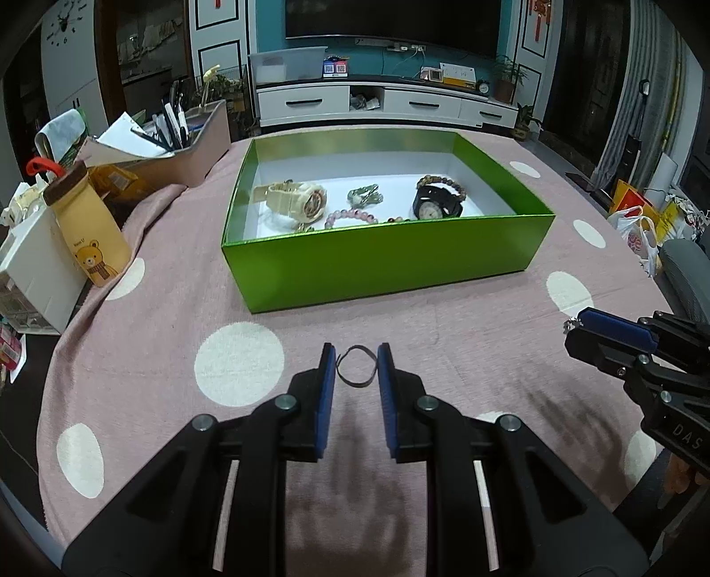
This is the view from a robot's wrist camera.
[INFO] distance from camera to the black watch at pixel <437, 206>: 25.9 centimetres
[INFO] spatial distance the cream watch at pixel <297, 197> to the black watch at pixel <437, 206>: 13.9 centimetres
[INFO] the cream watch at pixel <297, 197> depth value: 25.1 centimetres
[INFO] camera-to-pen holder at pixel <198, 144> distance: 32.4 centimetres
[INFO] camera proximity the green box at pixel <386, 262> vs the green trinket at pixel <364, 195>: The green box
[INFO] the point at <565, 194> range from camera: 39.6 centimetres
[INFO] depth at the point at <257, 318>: 20.7 centimetres
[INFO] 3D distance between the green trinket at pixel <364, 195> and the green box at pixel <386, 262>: 14.2 centimetres
